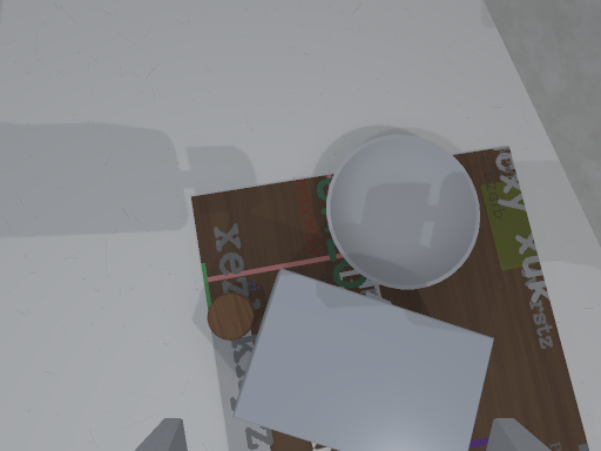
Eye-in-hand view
How far are the gripper fingertips from the bowl seen at (403, 211)?
Approximately 234 mm.
How far are the gripper fingertips from the box seen at (360, 371)?
Approximately 113 mm.
How far are the gripper fingertips from the cylinder seen at (230, 316)?
Approximately 182 mm.
How far are the gripper fingertips from the surface at (218, 445)?
Approximately 216 mm.
How far are the gripper fingertips from the surface at (256, 31)?
Approximately 329 mm.
How far are the gripper fingertips from the surface at (107, 255)?
Approximately 253 mm.
